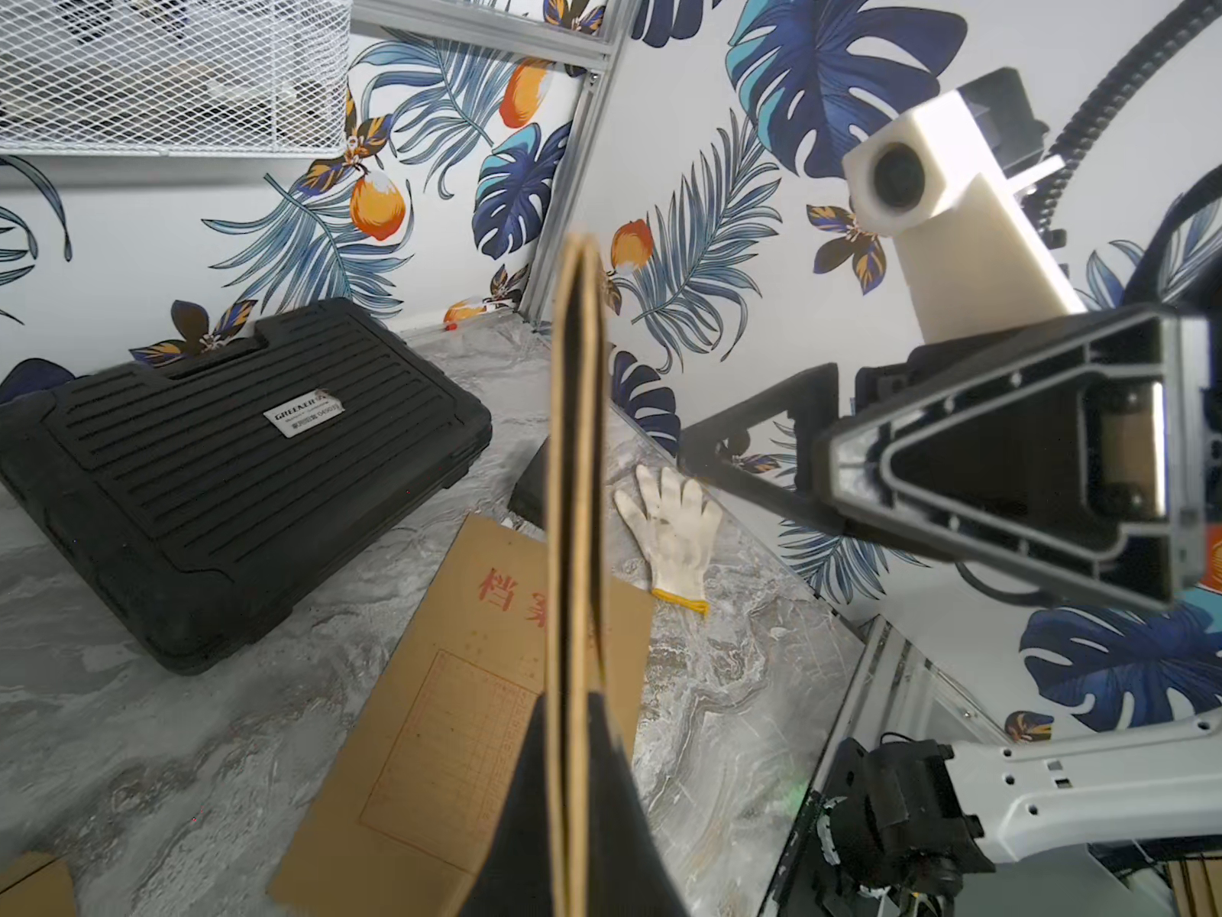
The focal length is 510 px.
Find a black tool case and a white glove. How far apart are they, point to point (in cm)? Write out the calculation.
Black tool case: at (202, 513), depth: about 41.4 cm
White glove: at (676, 529), depth: about 68.7 cm
Gap in the image plane: about 44.0 cm
Depth gap = 68.7 - 41.4 = 27.3 cm
Total distance = sqrt(gap in the image plane^2 + depth gap^2) = sqrt(44.0^2 + 27.3^2) = 51.8 cm
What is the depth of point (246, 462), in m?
0.458
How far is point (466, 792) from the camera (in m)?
0.414
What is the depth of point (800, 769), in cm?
52.5
